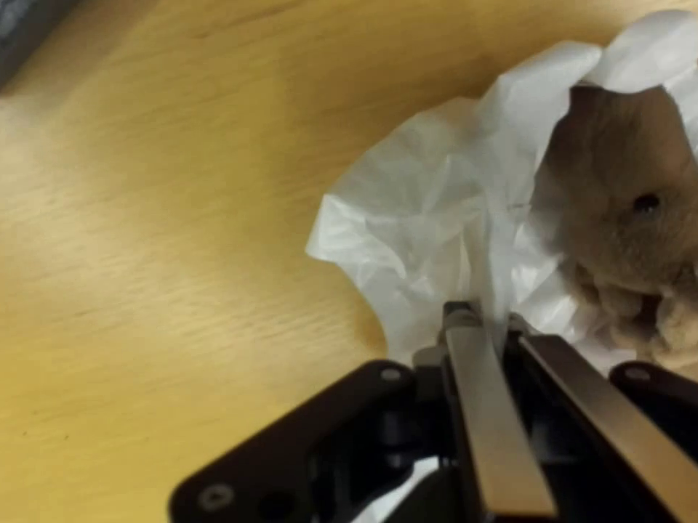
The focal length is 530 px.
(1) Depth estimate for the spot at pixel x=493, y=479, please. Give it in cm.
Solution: ~7.7 centimetres.
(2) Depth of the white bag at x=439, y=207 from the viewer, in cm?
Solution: ~16.4 centimetres.
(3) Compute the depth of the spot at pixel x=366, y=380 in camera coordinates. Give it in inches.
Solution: ~4.6 inches.
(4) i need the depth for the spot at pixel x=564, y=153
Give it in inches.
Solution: ~7.1 inches.
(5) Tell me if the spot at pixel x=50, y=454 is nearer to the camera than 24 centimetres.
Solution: No.
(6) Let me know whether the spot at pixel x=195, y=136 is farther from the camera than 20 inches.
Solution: No.
